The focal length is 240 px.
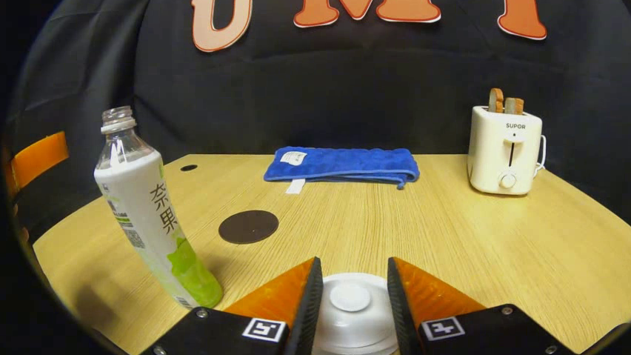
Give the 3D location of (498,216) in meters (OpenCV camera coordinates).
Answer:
(0.274, 0.076, 0.279)

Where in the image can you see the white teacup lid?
(353, 330)

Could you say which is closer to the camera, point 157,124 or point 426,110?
point 426,110

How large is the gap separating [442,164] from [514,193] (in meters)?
0.222

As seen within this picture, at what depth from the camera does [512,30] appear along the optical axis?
0.332 meters

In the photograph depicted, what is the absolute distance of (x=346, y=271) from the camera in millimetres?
237

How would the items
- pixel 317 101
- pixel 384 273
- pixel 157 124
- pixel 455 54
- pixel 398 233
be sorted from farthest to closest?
pixel 157 124 > pixel 317 101 > pixel 455 54 > pixel 398 233 > pixel 384 273

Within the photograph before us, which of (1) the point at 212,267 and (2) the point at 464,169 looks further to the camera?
(2) the point at 464,169

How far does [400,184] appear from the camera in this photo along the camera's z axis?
43.4 centimetres

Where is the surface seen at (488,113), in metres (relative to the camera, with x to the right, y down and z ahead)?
(0.299, -0.123, 0.319)

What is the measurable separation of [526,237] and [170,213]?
0.397 metres

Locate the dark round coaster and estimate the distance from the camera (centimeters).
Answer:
(249,225), 35.3 centimeters

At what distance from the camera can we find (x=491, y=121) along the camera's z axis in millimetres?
310

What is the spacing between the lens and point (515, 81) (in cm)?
40.7

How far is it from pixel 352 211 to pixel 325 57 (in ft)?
1.486

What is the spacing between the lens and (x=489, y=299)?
151 millimetres

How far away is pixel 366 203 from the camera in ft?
1.287

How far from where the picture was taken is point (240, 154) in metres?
0.786

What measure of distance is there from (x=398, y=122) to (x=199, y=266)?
1.866ft
